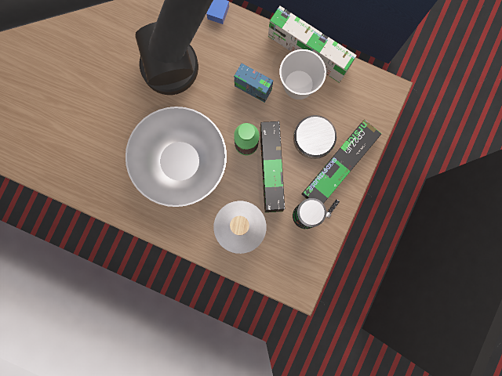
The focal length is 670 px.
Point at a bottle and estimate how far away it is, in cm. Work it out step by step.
Position in the image: (246, 139)
Endpoints: (234, 139), (258, 139)
Apparent size = 258 - 234 = 24 px
Physical size: about 4.4 cm
Distance = focal length * physical size / apparent size = 670 * 4.4 / 24 = 122.8 cm
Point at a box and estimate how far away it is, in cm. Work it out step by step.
Position in the image: (311, 41)
Endpoints: (270, 19), (348, 69)
Apparent size = sqrt((348 - 270)^2 + (69 - 19)^2) = 93 px
Physical size: about 17.8 cm
Distance = focal length * physical size / apparent size = 670 * 17.8 / 93 = 128.2 cm
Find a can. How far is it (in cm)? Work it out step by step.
Position in the image: (314, 137)
Endpoints: (293, 137), (336, 137)
Apparent size = 336 - 293 = 43 px
Physical size: about 8.4 cm
Distance = focal length * physical size / apparent size = 670 * 8.4 / 43 = 130.9 cm
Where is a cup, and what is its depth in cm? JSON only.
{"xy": [302, 74], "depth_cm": 137.6}
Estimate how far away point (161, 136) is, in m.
1.352
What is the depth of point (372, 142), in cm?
132.9
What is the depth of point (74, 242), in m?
2.217
